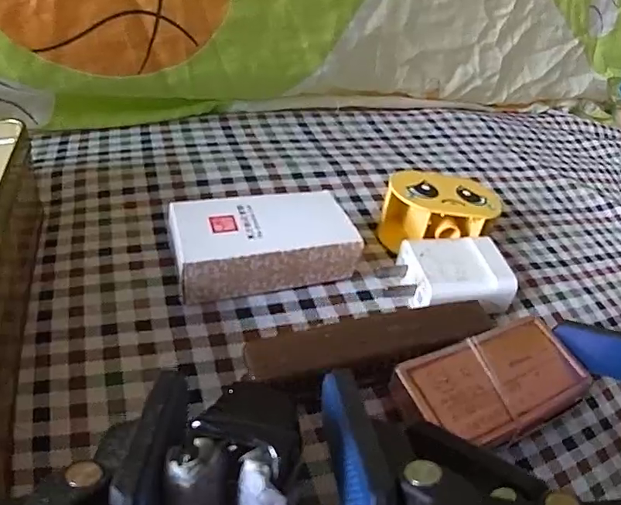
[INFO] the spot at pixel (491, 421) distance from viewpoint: 14.8 cm.
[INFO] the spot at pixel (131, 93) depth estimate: 27.1 cm.
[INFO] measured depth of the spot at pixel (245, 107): 32.5 cm.
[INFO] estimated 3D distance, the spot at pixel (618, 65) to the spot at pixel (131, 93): 53.7 cm.
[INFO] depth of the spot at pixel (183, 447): 8.5 cm.
